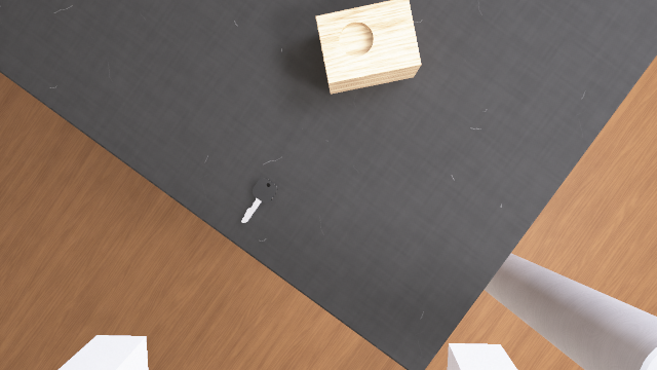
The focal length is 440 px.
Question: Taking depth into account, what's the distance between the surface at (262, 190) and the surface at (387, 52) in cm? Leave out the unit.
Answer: 16.7

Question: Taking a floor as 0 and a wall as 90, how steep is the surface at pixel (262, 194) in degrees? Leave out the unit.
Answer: 1

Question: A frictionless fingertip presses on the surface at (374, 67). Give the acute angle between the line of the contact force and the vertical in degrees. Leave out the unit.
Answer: 1

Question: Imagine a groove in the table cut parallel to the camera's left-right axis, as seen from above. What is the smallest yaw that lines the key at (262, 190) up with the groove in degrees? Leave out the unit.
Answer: 55

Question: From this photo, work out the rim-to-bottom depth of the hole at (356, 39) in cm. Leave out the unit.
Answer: 0.6

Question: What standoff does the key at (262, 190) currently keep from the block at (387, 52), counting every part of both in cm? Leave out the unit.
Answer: 9.9

